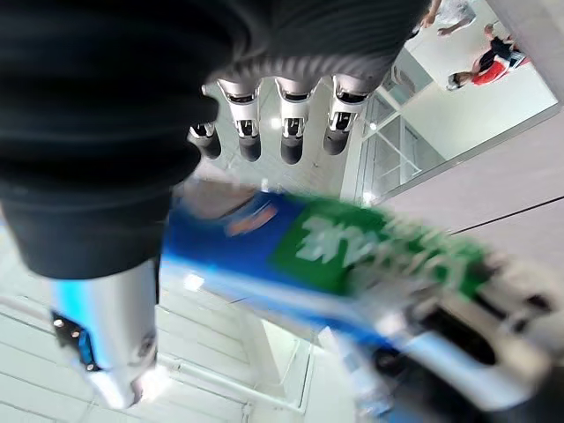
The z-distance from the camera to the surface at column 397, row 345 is 116 mm.
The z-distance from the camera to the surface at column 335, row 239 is 133 mm.
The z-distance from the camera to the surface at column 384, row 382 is 136 mm.
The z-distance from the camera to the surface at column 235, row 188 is 159 mm.
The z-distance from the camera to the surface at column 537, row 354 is 91 mm.
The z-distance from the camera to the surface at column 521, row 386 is 88 mm.
